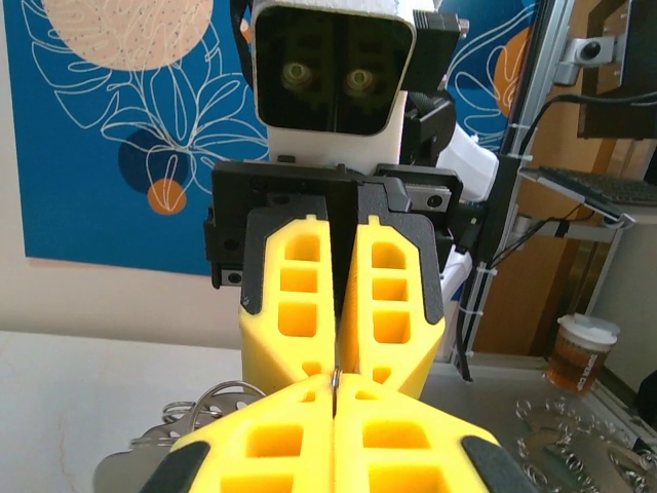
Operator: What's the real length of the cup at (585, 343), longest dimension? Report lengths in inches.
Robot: 5.6 in
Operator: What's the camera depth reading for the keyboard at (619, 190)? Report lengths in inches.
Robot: 24.4 in
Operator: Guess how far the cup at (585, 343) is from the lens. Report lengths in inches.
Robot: 28.2 in
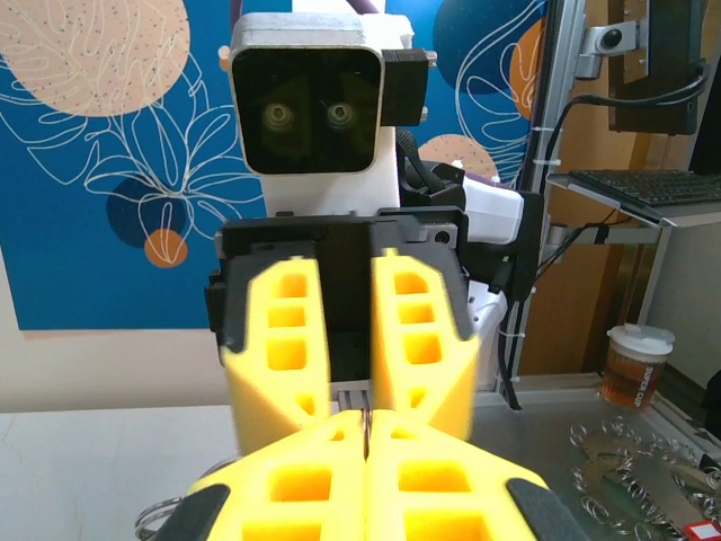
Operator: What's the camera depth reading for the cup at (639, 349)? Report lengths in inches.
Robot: 28.3 in
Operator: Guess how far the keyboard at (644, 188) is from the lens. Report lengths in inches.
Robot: 23.7 in
